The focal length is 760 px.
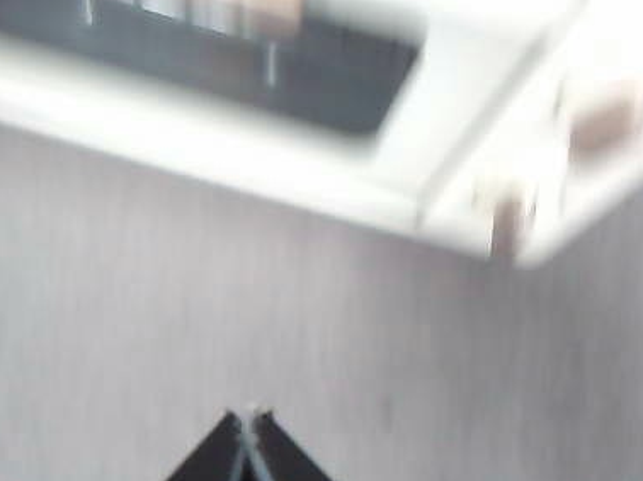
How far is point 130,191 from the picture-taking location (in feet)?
1.28

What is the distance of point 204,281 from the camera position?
38.2 centimetres

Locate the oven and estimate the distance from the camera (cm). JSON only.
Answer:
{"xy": [208, 80], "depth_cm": 31.5}

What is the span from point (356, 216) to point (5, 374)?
0.19 metres

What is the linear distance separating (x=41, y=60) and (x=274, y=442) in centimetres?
26.4

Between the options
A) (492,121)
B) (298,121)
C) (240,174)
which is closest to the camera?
(492,121)

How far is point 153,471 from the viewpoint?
344 millimetres

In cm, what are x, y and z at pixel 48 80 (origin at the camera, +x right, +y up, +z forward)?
(-12.1, 7.1, 33.6)

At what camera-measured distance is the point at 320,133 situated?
333mm

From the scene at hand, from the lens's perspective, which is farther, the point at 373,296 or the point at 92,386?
the point at 373,296

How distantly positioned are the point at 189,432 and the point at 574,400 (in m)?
0.20

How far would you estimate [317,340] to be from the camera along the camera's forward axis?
1.259 feet

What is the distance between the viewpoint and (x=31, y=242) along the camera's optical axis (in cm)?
36.9

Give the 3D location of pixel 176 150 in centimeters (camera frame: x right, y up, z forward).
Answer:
(-7.0, 4.4, 36.7)

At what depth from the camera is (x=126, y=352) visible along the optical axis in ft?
1.18

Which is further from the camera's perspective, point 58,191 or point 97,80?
point 58,191

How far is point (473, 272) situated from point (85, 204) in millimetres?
206

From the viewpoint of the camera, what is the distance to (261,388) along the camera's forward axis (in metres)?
0.37
